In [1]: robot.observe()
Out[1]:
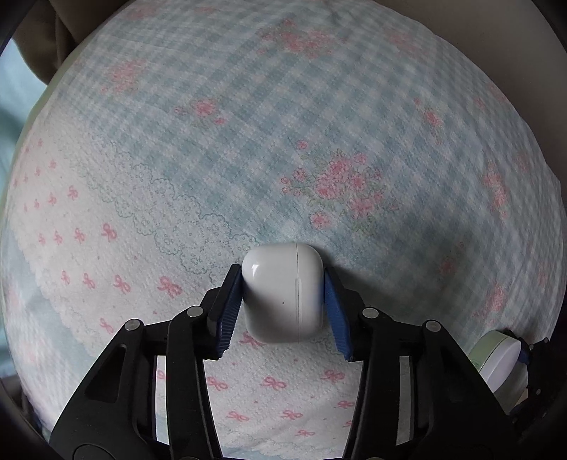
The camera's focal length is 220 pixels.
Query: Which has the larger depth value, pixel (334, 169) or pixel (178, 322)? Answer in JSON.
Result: {"estimate": "pixel (334, 169)"}
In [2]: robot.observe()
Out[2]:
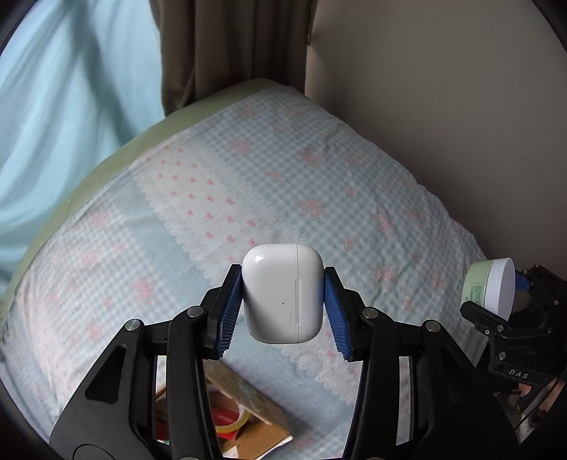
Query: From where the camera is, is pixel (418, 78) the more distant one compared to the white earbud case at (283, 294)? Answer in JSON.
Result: {"estimate": true}
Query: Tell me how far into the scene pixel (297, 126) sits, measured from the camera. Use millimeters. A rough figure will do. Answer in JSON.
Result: {"estimate_mm": 510}
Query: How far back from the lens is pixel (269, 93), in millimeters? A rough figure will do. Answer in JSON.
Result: {"estimate_mm": 550}
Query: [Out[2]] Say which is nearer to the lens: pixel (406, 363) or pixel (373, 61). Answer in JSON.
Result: {"estimate": "pixel (406, 363)"}
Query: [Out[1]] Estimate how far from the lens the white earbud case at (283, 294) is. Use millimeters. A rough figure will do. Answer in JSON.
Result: {"estimate_mm": 98}
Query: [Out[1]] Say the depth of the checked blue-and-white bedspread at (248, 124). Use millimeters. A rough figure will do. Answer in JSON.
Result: {"estimate_mm": 116}
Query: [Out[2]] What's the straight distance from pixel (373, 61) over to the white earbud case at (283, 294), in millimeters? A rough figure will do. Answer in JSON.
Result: {"estimate_mm": 683}
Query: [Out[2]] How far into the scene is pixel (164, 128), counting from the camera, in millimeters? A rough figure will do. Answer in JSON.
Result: {"estimate_mm": 470}
